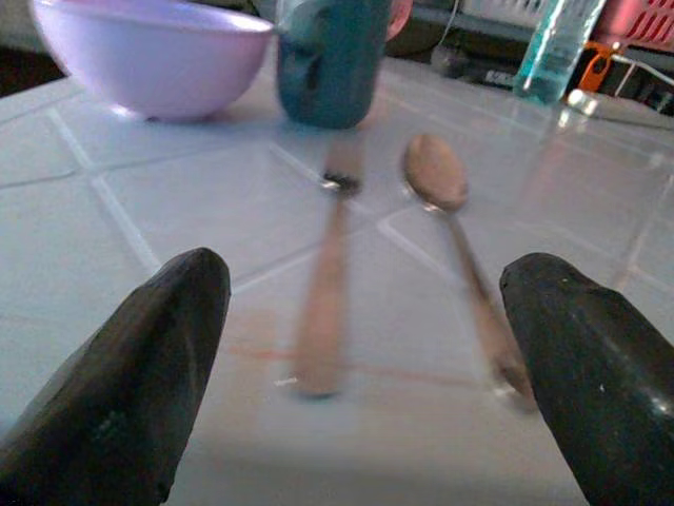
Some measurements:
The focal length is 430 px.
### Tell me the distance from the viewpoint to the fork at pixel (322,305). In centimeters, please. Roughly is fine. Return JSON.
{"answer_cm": 15}

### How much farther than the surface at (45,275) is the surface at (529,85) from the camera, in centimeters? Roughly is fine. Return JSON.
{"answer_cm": 46}

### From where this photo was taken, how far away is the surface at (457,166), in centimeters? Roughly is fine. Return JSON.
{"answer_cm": 26}

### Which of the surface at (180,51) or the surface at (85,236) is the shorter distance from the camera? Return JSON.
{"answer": "surface at (85,236)"}

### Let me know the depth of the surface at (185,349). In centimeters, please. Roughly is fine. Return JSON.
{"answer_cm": 7}

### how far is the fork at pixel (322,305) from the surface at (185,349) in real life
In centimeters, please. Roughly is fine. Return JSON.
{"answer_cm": 8}

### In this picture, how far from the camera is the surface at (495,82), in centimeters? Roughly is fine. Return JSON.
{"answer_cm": 63}

